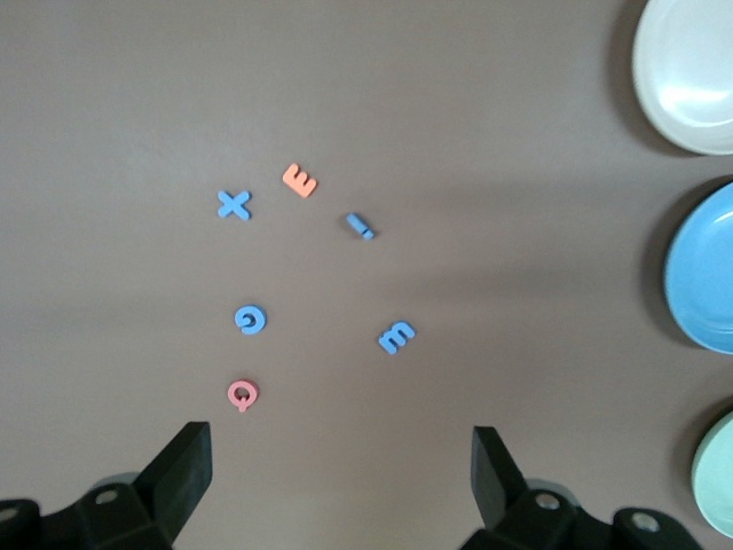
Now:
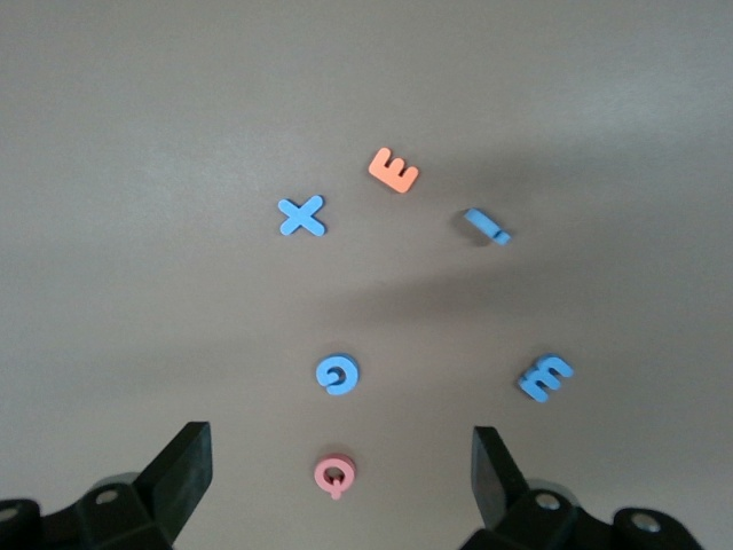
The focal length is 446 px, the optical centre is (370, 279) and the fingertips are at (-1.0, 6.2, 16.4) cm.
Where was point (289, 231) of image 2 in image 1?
[224, 214]
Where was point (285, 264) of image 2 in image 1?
[220, 237]
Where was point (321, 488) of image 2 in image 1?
[231, 403]
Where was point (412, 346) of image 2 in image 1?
[305, 304]
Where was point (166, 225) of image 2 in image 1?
[137, 200]
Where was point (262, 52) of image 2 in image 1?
[217, 89]
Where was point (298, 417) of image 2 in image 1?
[219, 349]
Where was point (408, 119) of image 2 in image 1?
[312, 147]
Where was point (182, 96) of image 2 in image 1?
[157, 112]
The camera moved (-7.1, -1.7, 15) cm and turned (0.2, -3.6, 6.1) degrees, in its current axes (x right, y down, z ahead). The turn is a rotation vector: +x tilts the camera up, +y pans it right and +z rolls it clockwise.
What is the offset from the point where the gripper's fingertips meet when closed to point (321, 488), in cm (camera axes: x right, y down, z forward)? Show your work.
Match in image 1: (231, 403)
Lens distortion: small
Without the rotation = (231, 403) rotated by (-0.2, 3.6, -6.1) degrees = (275, 415)
Parallax in y = 415 - 488 = -73 px
Pixels from centre = 415 - 279 = 136 px
Depth = (focal length * move down - pixels from centre * move ahead) / parallax = (446 * (-1.7) - 136 * 15) / (-73) = (-758.2 - 2040) / (-73) = -2798.2 / (-73) = 38.3 cm
Right of the camera = (x - centre x) * depth / focal length = (321 - 370) * 38.3 / 446 = -4.2 cm
Down from the camera = (y - centre y) * depth / focal length = (488 - 279) * 38.3 / 446 = 17.9 cm
Offset = (right, down, depth) - fingertips = (-4.2, 17.9, 38.3) - (-1.0, 6.2, 16.4) = (-3.2, 11.7, 21.9) cm
Would the fingertips close on that exact spot? no
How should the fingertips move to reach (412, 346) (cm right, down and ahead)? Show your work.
Match in image 1: (305, 304)
Lens distortion: small
Without the rotation = (305, 304) rotated by (-0.2, 3.6, -6.1) degrees = (336, 311)
Parallax in x = 336 - 412 = -76 px
Pixels from centre = 336 - 370 = -34 px
Depth = (focal length * move right - pixels from centre * move ahead) / parallax = (446 * (-7.1) - (-34) * 15) / (-76) = (-3166.6 - (-510)) / (-76) = -2656.6 / (-76) = 35.0 cm
Right of the camera = (x - centre x) * depth / focal length = (412 - 370) * 35.0 / 446 = 3.3 cm
Down from the camera = (y - centre y) * depth / focal length = (346 - 279) * 35.0 / 446 = 5.3 cm
Offset = (right, down, depth) - fingertips = (3.3, 5.3, 35.0) - (-1.0, 6.2, 16.4) = (4.3, -0.9, 18.6) cm
Would the fingertips close on that exact spot? no
